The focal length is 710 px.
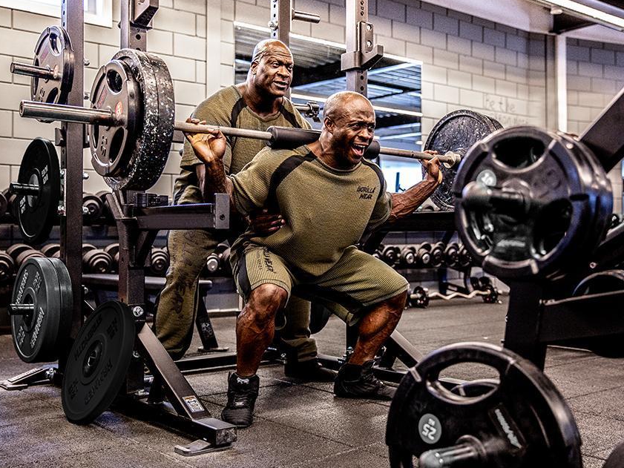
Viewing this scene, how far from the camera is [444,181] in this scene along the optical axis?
3.42 metres

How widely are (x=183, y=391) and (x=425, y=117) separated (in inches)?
211

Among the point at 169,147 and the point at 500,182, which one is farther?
the point at 169,147

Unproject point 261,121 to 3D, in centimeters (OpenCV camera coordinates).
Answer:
(-21, -46, 292)

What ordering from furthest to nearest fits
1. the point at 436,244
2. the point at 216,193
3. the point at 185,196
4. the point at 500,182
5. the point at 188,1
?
the point at 436,244
the point at 188,1
the point at 185,196
the point at 216,193
the point at 500,182

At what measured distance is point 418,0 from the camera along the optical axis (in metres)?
6.93

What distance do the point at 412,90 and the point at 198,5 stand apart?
2.98 meters

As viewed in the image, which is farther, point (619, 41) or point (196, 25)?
point (619, 41)

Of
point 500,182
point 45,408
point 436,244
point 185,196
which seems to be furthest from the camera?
point 436,244

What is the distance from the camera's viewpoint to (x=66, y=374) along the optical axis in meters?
2.42

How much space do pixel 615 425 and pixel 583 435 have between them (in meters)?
0.19

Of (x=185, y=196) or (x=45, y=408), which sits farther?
(x=185, y=196)

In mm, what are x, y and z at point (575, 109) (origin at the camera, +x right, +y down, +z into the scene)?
(3037, -1437, 8080)

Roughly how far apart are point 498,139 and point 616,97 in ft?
0.68

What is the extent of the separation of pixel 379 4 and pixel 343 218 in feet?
15.4

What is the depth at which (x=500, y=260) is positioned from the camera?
1.13 meters

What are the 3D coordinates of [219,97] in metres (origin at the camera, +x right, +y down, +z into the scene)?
(-0.37, -0.55, 2.87)

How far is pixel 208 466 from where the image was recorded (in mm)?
1846

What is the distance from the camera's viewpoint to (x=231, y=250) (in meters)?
2.54

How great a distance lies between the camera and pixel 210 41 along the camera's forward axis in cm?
553

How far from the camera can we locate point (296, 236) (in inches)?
93.8

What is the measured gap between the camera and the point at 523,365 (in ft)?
3.59

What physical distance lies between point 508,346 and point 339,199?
1.28 meters
